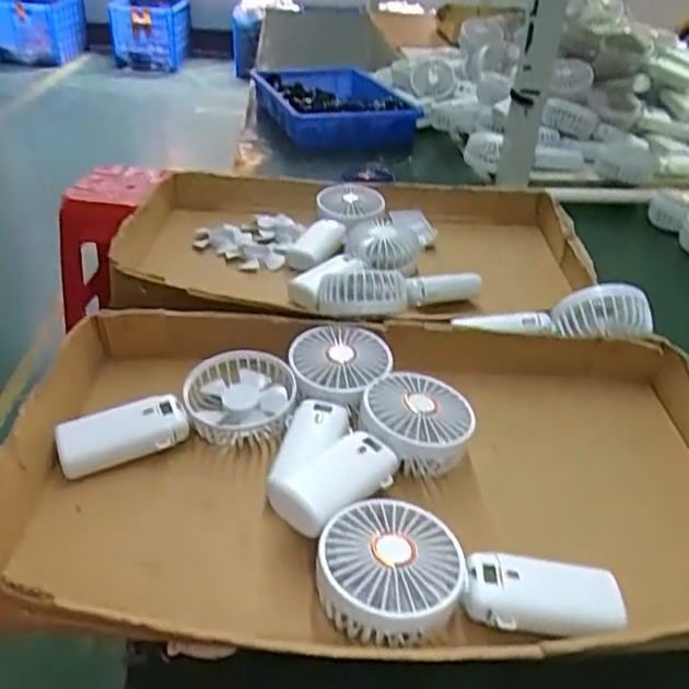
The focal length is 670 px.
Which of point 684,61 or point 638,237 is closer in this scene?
point 638,237

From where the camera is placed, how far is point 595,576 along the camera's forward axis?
1.367 feet

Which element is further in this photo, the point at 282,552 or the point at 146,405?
the point at 146,405

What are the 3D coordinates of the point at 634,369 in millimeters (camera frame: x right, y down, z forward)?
(262, 22, 601)

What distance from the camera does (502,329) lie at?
0.62m

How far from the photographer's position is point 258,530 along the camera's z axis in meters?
0.46

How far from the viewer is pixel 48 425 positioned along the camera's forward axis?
0.50 metres

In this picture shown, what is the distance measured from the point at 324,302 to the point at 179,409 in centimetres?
20.7

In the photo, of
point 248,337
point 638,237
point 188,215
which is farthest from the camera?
point 638,237

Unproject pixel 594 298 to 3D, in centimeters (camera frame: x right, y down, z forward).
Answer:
(22.8, -4.2, 60.8)

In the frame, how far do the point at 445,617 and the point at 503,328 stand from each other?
0.30 metres

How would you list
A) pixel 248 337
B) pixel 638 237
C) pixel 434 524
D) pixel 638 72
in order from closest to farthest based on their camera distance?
pixel 434 524, pixel 248 337, pixel 638 237, pixel 638 72

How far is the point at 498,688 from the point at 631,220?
0.81 metres

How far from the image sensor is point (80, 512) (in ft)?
1.55

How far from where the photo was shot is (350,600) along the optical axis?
374mm

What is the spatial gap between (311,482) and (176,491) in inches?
4.87

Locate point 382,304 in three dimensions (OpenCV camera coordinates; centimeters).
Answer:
(3.6, -3.8, 63.8)

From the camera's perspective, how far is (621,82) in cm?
120.6

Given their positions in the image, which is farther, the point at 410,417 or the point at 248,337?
the point at 248,337

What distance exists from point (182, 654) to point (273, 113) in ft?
4.00

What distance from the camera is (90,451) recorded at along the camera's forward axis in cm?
49.3

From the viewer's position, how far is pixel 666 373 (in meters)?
0.59

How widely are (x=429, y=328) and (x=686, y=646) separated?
318 mm
